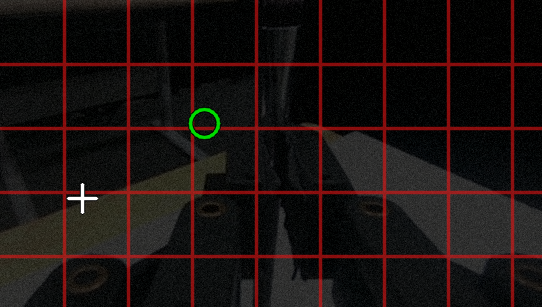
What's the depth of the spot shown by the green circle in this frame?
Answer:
202.1 cm.
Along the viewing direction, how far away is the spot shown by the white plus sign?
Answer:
137.2 cm.
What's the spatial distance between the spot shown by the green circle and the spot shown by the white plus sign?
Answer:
83.1 cm.
